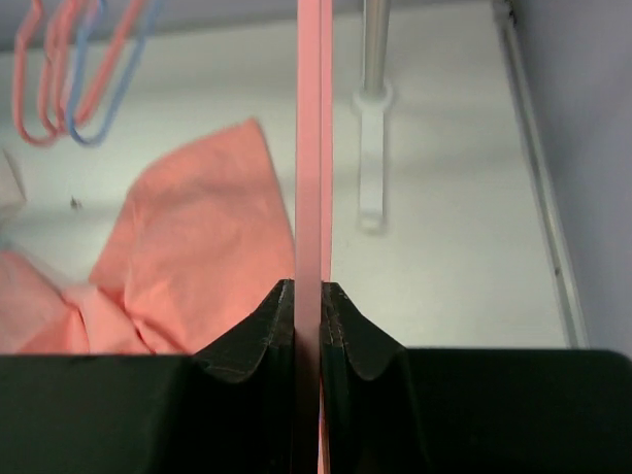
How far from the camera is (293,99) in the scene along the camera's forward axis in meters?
0.573

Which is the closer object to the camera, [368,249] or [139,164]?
[368,249]

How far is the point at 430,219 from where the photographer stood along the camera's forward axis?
1.727 ft

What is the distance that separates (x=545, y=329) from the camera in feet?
1.610

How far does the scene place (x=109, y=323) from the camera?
1.512 ft

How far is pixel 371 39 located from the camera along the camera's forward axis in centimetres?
42.8

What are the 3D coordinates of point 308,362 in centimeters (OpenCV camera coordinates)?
(-0.2, 3.0, 9.7)

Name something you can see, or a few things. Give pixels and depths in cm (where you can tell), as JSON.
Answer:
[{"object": "hanger", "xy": [313, 141]}, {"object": "t-shirt", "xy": [188, 234], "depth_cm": 52.6}]

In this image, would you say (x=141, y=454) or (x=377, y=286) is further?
(x=377, y=286)

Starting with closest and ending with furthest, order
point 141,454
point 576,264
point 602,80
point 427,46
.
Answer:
point 141,454 → point 602,80 → point 576,264 → point 427,46

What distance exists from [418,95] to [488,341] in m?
0.338

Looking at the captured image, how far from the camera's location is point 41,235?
0.546 m

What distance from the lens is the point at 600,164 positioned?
1.542 ft

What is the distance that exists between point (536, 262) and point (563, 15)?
314mm

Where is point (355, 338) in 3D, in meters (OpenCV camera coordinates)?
(0.008, 0.022, 0.088)

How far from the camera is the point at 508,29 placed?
1.978 ft

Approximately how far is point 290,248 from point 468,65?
36.2 cm

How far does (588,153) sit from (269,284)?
420 mm
